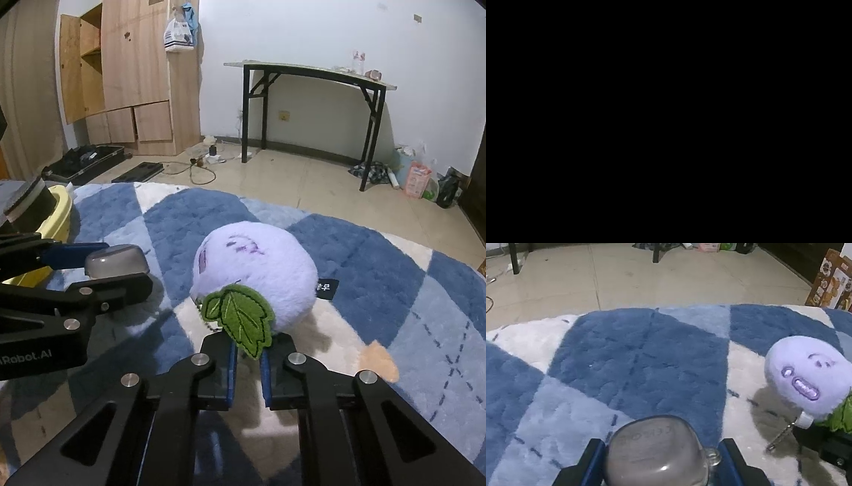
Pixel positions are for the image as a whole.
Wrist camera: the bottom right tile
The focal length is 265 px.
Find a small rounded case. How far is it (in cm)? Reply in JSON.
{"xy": [656, 472], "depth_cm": 10.2}
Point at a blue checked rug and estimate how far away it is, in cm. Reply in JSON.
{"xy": [620, 376], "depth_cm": 20.0}
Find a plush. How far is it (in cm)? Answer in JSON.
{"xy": [809, 380], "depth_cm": 13.5}
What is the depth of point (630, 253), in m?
1.686
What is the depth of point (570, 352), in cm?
20.4
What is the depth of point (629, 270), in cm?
148.4
